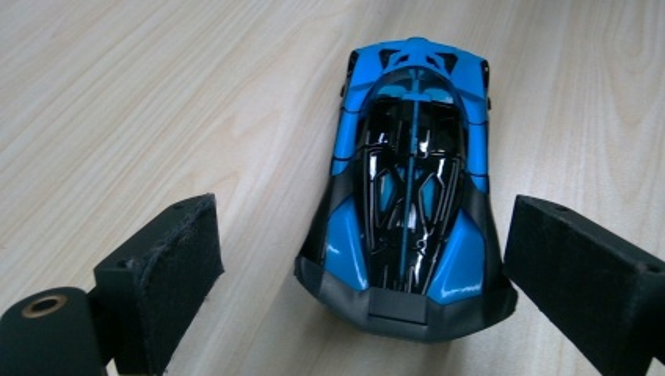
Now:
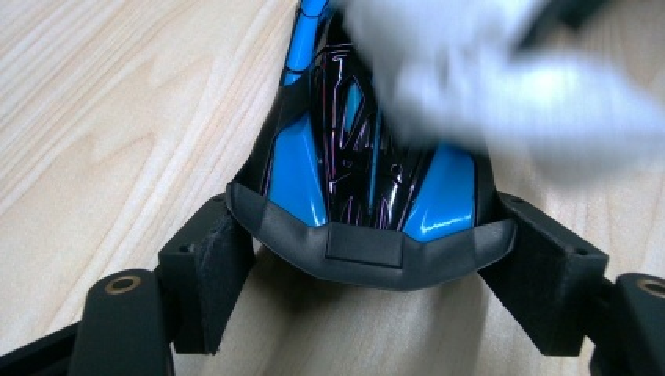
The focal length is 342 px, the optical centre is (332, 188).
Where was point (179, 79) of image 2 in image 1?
[255, 130]
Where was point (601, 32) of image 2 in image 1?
[595, 82]
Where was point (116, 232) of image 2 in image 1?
hidden
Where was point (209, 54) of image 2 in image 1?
[276, 110]
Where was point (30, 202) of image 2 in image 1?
hidden
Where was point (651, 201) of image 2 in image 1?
[639, 221]
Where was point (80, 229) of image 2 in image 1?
hidden
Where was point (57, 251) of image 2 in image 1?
hidden
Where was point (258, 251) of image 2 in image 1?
hidden
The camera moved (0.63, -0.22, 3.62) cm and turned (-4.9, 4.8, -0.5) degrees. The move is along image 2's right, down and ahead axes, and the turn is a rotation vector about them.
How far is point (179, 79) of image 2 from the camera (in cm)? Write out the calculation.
In image 1: (255, 130)
Lens distortion: small
Without the rotation = (255, 130) rotated by (4.9, -4.8, 0.5) degrees = (223, 97)
Disparity in x = 223 - 179 = 44 px
Pixels from centre = 223 - 332 = -109 px
Depth = (focal length * move right - pixels from centre * move ahead) / disparity = (342 * 0.63 - (-109) * 3.62) / 44 = (215.46 - (-394.58)) / 44 = 610.04 / 44 = 13.9 cm
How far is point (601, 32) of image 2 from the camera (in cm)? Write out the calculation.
In image 1: (595, 82)
Lens distortion: small
Without the rotation = (595, 82) rotated by (4.9, -4.8, 0.5) degrees = (560, 58)
Disparity in x = 560 - 601 = -41 px
Pixels from centre = 560 - 332 = 228 px
Depth = (focal length * move right - pixels from centre * move ahead) / disparity = (342 * 0.63 - 228 * 3.62) / (-41) = (215.46 - 825.36) / (-41) = -609.9 / (-41) = 14.9 cm
